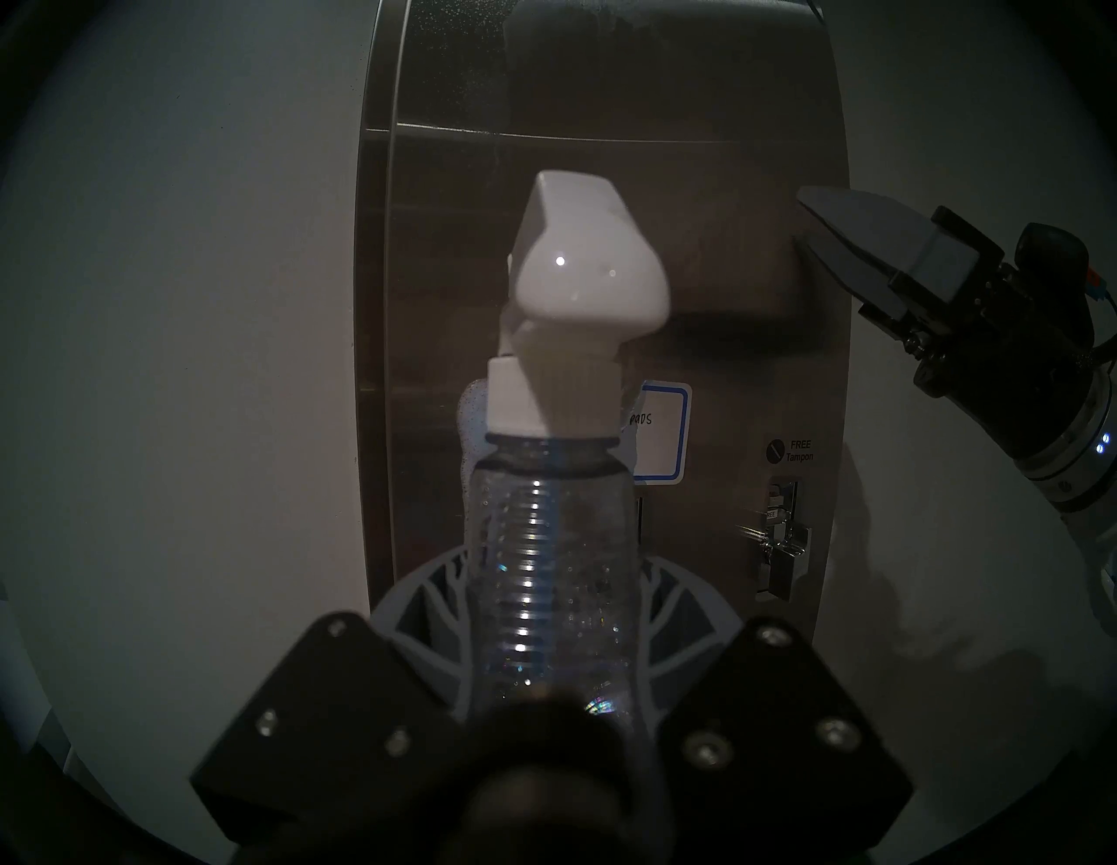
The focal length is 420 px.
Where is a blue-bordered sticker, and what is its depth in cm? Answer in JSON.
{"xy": [662, 431], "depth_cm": 23.9}
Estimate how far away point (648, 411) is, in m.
0.23
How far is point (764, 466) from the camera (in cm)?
26.9
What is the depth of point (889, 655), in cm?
42.9
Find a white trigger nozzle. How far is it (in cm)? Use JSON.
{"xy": [579, 260], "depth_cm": 8.1}
